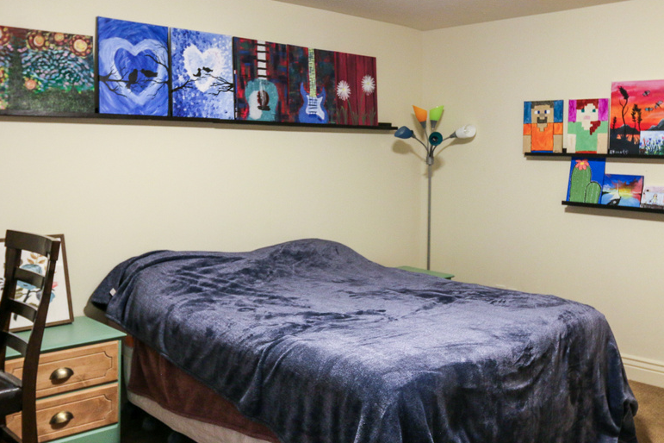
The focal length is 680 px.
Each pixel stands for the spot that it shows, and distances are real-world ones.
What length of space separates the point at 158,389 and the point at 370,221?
2045mm

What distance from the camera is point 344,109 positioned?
433 cm

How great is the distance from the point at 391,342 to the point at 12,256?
135cm

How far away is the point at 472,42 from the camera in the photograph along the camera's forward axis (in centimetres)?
453

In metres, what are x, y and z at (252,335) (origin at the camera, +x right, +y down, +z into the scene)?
(-0.29, 0.42, 2.52)

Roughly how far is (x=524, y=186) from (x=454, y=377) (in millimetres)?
2451

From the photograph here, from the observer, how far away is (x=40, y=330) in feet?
7.20

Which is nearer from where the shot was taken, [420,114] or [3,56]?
[3,56]

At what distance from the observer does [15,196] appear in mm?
3147

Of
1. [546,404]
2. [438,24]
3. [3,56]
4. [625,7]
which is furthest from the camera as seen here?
[438,24]

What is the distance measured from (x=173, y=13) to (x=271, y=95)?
2.28ft

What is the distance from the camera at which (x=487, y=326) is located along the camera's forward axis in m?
2.56

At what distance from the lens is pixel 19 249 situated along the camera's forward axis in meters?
2.36

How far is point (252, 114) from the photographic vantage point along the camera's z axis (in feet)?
12.8

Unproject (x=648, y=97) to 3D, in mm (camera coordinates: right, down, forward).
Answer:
(1760, -687, 3688)

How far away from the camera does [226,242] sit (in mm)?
3888

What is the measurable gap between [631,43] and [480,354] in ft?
7.89

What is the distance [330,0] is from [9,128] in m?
1.86

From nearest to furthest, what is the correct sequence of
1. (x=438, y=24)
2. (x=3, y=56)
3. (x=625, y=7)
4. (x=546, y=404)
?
(x=546, y=404)
(x=3, y=56)
(x=625, y=7)
(x=438, y=24)

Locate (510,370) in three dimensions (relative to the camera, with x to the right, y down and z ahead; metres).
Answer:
(0.62, 0.52, 2.31)

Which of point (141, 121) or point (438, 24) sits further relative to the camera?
point (438, 24)

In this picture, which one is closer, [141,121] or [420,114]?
[141,121]

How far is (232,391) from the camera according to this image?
8.15 ft
